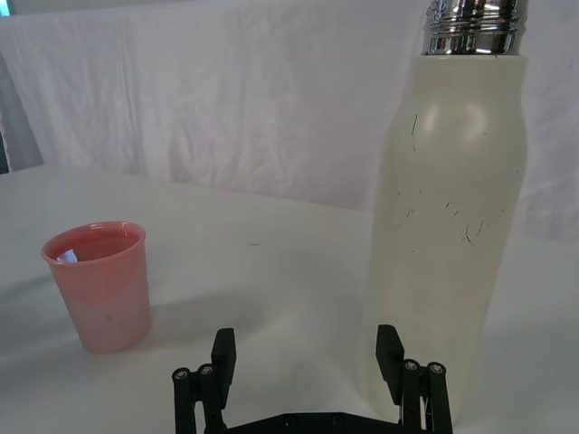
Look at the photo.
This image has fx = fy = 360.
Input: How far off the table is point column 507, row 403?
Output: Its height is 0 mm.
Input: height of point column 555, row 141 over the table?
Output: Its height is 112 mm.
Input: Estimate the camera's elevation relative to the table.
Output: The camera is at 197 mm.
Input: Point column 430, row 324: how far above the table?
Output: Its height is 79 mm.
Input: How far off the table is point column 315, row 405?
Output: Its height is 0 mm.
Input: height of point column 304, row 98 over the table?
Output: It's 153 mm up.
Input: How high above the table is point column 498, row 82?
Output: Its height is 192 mm.
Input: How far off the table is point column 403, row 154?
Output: It's 162 mm up.
